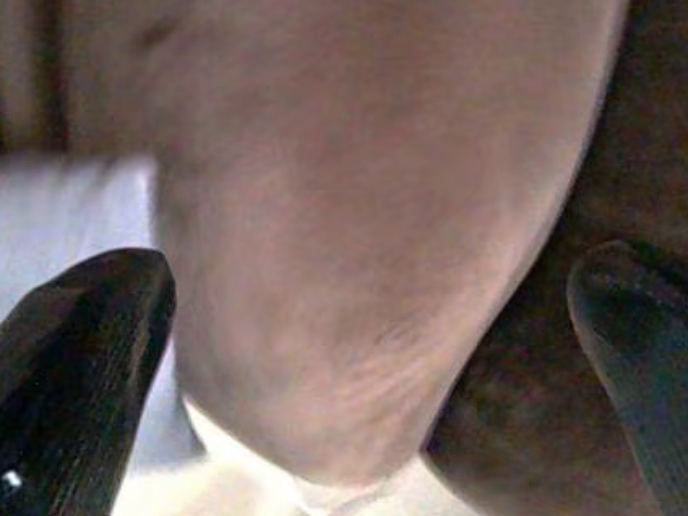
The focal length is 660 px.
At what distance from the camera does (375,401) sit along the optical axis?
0.461 meters

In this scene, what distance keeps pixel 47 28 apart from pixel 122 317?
0.404m

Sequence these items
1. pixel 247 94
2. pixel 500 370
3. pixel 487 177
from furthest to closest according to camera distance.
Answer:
pixel 500 370 → pixel 487 177 → pixel 247 94

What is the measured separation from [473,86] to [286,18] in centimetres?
13.2

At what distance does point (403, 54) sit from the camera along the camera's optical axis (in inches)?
12.93

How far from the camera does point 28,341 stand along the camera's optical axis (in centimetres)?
6.8

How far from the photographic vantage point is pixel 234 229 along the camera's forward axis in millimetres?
343

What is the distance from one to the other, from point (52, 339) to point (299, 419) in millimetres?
377

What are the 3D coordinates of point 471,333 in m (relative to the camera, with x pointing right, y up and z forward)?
(0.098, -0.058, 0.514)

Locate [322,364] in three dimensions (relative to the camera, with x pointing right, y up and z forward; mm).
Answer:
(-14, -65, 405)

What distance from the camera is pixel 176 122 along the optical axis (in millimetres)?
331

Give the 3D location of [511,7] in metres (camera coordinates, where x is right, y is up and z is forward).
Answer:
(0.098, 0.147, 0.376)

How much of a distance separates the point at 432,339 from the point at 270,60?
0.801 ft

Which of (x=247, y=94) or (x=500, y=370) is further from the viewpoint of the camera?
(x=500, y=370)

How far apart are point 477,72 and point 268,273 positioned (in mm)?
167

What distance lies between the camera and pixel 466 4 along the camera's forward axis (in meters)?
0.344

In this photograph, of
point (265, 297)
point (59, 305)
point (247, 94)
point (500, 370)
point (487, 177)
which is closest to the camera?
point (59, 305)

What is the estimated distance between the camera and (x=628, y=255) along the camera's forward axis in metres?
0.091

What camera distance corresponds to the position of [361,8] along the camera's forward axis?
305mm

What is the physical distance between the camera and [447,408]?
2.087 ft

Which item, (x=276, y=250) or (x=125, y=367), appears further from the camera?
(x=276, y=250)

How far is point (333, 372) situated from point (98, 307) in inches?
13.61

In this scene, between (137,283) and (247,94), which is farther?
(247,94)
